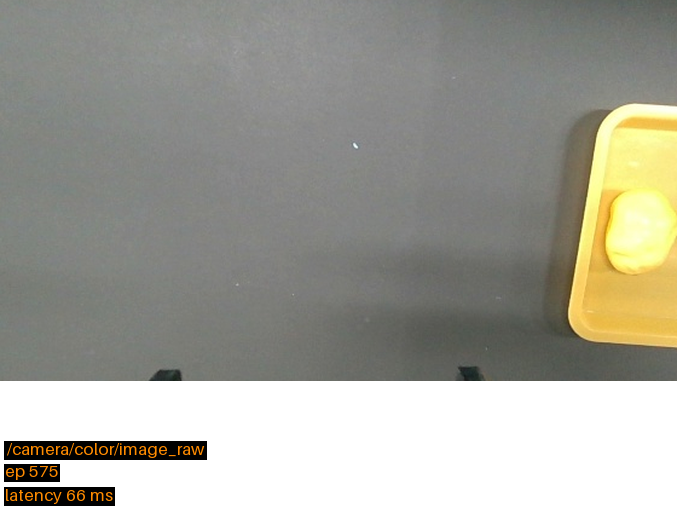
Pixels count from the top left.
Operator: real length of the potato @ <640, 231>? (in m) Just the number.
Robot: 0.092
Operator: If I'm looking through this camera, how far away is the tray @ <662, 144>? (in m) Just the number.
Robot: 0.509
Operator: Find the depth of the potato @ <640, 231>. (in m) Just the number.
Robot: 0.481
